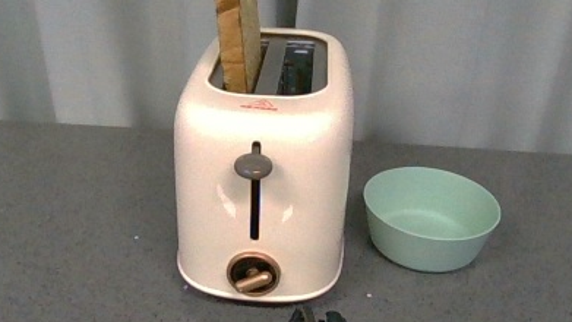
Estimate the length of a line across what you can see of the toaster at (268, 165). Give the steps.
Real size ≈ 12.0 cm
Opposite edges: (174, 165), (348, 165)
Size in pixels = 348 - 174 = 174 px
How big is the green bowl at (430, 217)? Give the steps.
Real size ≈ 11.3 cm
Opposite edges: (367, 219), (499, 219)
Size in pixels = 499 - 367 = 132 px
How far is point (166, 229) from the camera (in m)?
0.55
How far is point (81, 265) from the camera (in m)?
0.50
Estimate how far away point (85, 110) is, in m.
0.73
